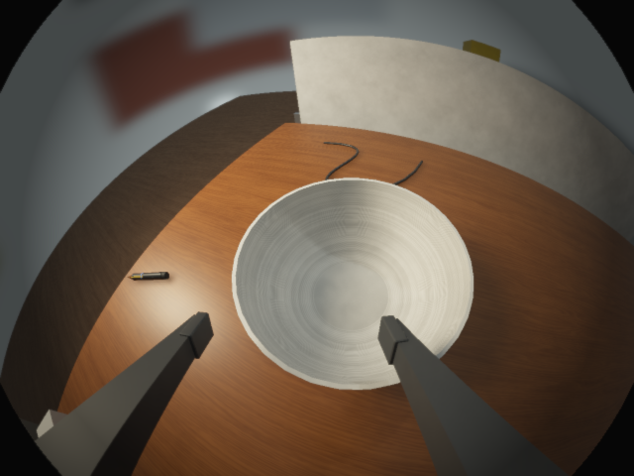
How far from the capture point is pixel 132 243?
1457 millimetres

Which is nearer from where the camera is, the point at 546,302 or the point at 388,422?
the point at 388,422

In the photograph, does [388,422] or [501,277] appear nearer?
[388,422]

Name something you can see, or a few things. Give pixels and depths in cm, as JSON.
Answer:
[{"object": "pen", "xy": [150, 276], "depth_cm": 23.3}, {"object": "bowl", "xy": [350, 279], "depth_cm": 21.9}]

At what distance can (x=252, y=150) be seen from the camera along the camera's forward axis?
443 millimetres

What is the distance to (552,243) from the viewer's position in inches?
8.29

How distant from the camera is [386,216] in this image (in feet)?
0.724

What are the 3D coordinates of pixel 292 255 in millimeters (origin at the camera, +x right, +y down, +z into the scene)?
(-25, 18, 221)

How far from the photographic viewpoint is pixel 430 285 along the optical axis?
0.583 feet

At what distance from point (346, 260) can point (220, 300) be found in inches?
5.79

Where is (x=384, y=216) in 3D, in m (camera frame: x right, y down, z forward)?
(0.072, -0.023, 0.222)

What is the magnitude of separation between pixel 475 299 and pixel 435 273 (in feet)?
0.244

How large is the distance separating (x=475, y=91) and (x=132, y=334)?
79.5cm

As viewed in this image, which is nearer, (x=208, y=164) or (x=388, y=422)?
(x=388, y=422)

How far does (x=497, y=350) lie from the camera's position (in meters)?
0.146

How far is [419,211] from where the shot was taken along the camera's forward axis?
0.632 feet

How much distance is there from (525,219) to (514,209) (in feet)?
0.090

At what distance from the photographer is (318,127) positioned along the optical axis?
49.3cm
